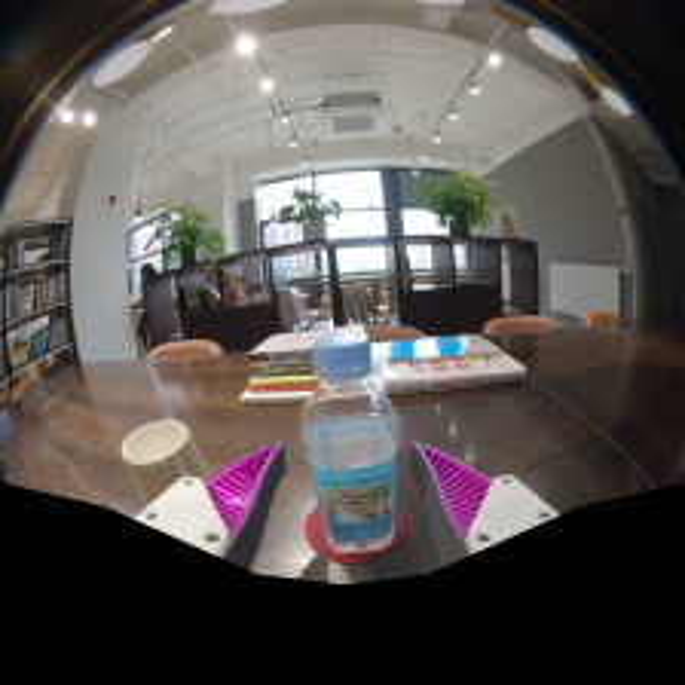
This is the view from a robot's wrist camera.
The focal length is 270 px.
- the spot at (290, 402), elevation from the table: 0.00m
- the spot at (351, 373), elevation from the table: 0.16m
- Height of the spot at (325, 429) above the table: 0.13m
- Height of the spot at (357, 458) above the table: 0.11m
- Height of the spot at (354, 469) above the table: 0.11m
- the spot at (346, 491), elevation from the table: 0.09m
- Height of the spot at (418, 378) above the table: 0.03m
